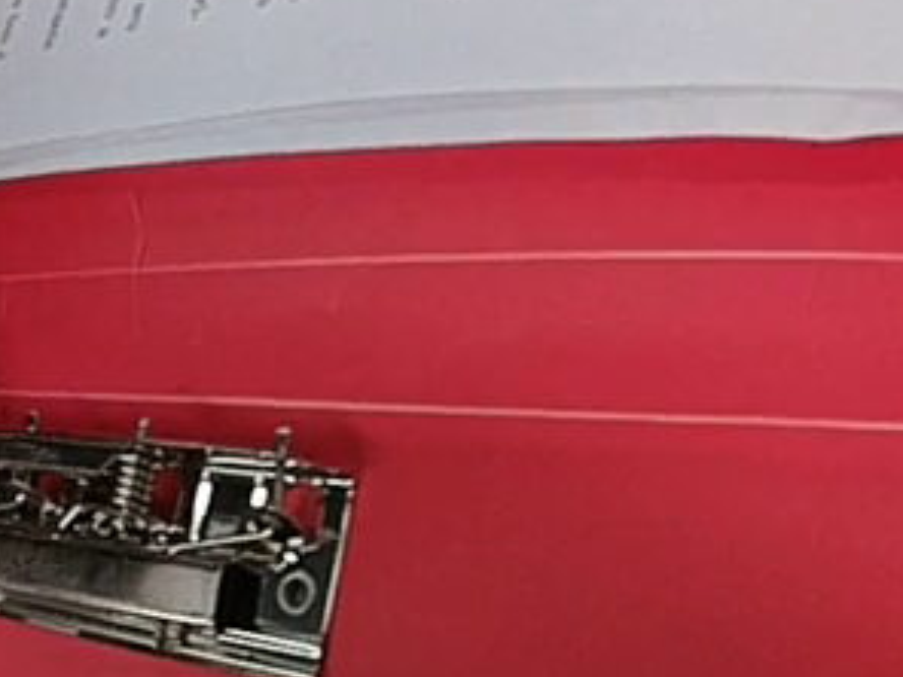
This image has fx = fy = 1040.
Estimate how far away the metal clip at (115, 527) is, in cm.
15.2
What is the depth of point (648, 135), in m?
0.129
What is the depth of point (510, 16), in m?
0.142
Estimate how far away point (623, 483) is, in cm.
12.1
